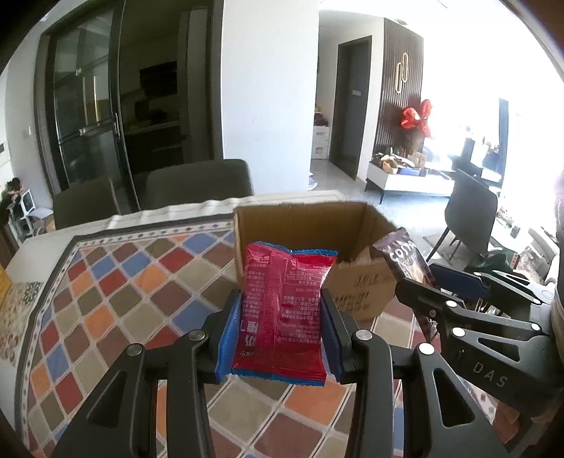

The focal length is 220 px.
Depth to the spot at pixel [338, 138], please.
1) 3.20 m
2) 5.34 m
1
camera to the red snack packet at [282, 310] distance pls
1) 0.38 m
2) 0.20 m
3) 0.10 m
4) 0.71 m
3
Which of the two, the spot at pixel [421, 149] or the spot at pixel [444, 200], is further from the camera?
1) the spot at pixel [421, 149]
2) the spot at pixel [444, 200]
2
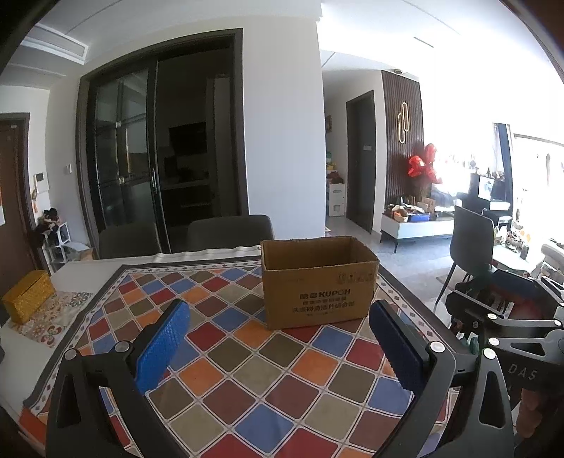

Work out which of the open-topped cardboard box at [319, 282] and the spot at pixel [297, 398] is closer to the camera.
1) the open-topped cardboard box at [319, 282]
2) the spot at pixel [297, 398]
2
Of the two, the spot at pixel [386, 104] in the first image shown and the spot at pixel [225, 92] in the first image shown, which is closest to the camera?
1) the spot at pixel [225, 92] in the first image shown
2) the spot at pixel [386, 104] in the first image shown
1
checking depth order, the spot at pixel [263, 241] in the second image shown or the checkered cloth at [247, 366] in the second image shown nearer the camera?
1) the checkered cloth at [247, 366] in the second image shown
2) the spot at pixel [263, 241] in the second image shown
1
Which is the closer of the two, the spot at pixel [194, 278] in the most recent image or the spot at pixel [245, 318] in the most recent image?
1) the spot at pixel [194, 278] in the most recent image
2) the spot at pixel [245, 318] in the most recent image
2
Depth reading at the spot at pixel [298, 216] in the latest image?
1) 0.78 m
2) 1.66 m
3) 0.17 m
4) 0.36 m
2
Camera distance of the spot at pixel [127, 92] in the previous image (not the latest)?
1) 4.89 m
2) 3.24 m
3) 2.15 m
3
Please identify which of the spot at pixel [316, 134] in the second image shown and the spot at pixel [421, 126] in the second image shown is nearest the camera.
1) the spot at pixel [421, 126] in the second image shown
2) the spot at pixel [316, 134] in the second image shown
2
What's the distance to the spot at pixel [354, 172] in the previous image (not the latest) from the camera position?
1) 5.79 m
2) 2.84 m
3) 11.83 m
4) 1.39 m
2
